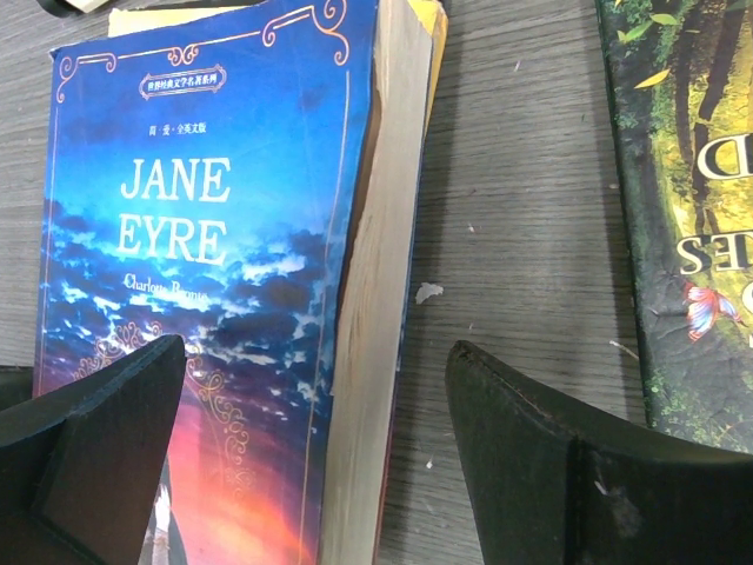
The approach-axis offset between the TCP and the cover seen at (212, 108) is 56 mm.
With respect to the gripper tips, the lateral displacement of the cover seen at (212, 108) is 30 mm left.
